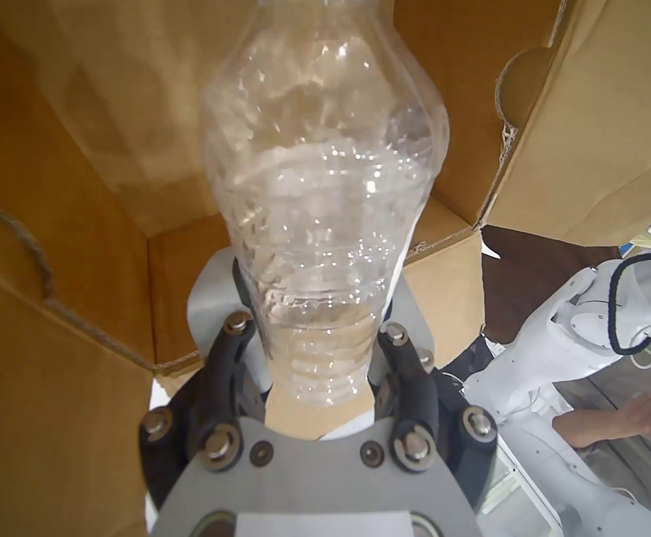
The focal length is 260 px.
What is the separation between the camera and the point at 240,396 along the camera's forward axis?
0.077 metres

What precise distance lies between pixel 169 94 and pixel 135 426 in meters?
0.235

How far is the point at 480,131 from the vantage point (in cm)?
20.0

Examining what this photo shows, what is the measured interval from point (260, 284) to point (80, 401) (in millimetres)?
108

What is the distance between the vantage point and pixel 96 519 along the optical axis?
92 millimetres

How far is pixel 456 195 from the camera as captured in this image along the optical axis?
9.70 inches

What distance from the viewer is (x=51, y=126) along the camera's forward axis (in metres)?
0.158

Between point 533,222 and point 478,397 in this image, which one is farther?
point 478,397

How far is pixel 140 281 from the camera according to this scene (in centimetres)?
20.6

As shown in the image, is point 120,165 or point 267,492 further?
point 120,165

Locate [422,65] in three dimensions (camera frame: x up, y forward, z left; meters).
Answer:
(0.179, 0.222, -0.085)

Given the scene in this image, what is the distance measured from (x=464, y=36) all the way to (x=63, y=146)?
297mm

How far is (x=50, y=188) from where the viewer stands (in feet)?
0.450

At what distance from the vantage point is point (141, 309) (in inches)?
7.42

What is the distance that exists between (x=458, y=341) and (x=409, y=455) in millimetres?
245

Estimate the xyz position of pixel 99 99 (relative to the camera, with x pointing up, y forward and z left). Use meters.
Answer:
(0.126, 0.177, 0.167)

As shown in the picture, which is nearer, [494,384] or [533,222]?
[533,222]
